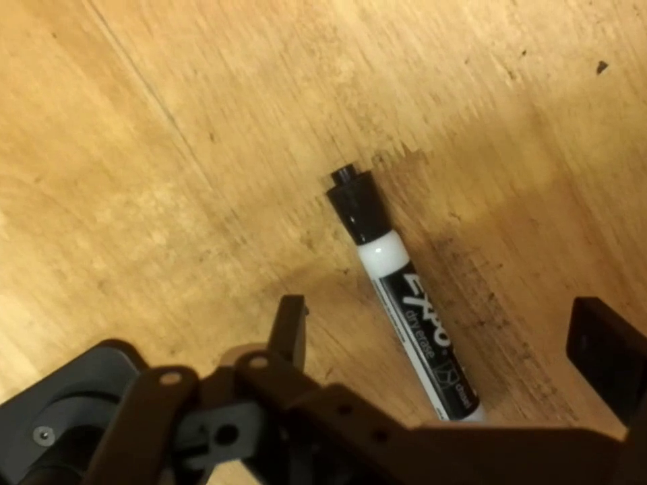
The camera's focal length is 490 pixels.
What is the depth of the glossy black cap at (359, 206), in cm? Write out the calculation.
Physical size: about 2.8 cm
Endpoints: (340, 168), (375, 238)
Size in pixels = sqrt((375 - 340)^2 + (238 - 168)^2) = 78 px
Distance from the camera = focal length * physical size / size in pixels = 490 * 2.8 / 78 = 17.6 cm
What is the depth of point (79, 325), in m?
0.207
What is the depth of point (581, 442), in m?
0.091
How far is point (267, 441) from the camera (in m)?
0.116
